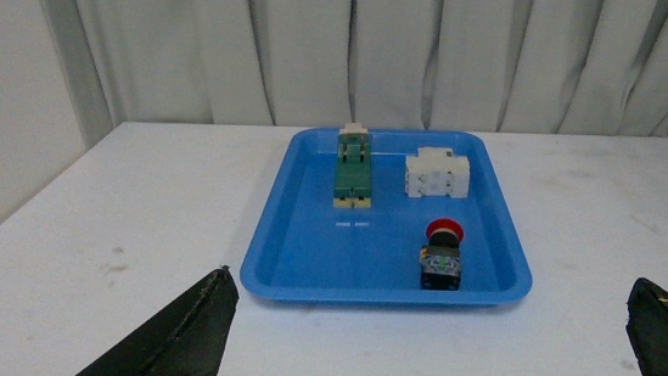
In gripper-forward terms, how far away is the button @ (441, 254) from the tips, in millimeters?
275mm more.

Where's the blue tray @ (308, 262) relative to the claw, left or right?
The blue tray @ (308, 262)? left.

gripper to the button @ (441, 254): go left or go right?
That's right.

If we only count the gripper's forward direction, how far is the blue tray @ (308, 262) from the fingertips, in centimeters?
Looks like 30cm.

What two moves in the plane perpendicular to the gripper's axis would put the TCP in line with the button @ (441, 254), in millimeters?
To center the button @ (441, 254) on the tool axis, the gripper moves 48mm to the right and 224mm down.

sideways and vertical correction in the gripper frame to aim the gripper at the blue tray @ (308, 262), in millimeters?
Move the gripper 81mm to the left and 258mm down.

